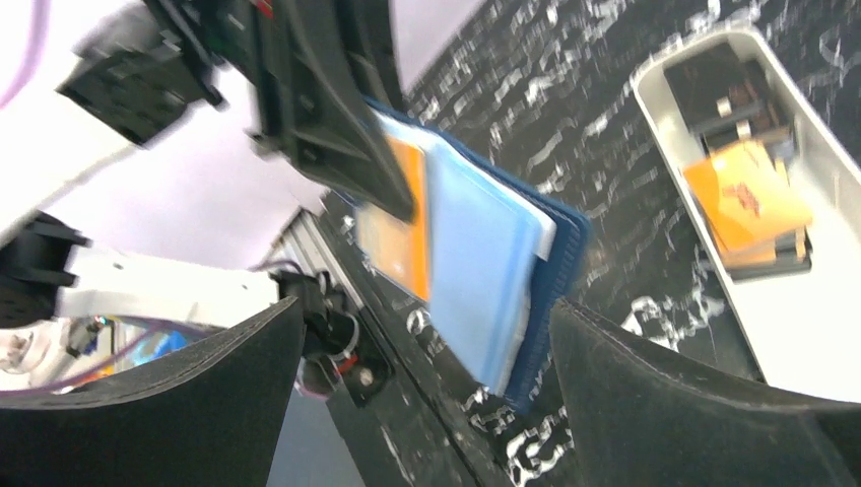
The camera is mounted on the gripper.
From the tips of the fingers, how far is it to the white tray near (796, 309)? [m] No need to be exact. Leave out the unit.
0.35
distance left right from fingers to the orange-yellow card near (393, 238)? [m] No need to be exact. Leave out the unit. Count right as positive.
-0.01
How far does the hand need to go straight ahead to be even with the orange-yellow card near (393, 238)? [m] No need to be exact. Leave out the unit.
0.08
